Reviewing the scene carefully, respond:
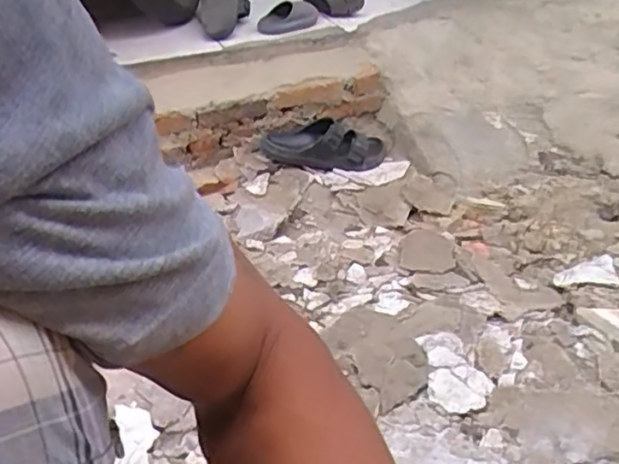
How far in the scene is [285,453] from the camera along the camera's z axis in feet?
0.915

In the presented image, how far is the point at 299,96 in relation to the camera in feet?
4.244

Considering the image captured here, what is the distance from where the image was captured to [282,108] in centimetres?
128.1

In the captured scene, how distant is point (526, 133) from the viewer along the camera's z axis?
4.404 ft

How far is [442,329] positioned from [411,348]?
2.08 inches

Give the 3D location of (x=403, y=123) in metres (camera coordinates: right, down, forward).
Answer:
(0.193, -0.222, 1.306)

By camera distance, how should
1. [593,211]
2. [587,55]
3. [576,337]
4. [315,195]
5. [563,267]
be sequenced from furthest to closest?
[587,55] → [315,195] → [593,211] → [563,267] → [576,337]

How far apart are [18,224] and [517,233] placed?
1.017 meters

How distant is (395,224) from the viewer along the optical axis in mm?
1133

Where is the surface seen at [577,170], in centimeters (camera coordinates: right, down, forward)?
(53.8, -12.3, 128.0)

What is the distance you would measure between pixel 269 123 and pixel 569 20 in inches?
32.70

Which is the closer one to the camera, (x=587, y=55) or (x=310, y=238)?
(x=310, y=238)

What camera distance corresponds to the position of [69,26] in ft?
0.655

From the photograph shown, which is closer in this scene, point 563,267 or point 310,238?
point 563,267

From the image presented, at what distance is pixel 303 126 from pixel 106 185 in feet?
3.662

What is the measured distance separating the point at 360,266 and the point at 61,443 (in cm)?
79.9

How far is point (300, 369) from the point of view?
303mm

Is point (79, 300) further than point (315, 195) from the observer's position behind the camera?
No

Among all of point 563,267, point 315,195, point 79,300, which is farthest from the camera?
point 315,195

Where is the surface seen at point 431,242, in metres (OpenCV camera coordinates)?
(0.198, 0.017, 1.033)

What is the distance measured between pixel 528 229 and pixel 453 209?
0.438ft

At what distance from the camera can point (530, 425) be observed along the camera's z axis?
71.6 cm

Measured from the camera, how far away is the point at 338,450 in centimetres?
28.1
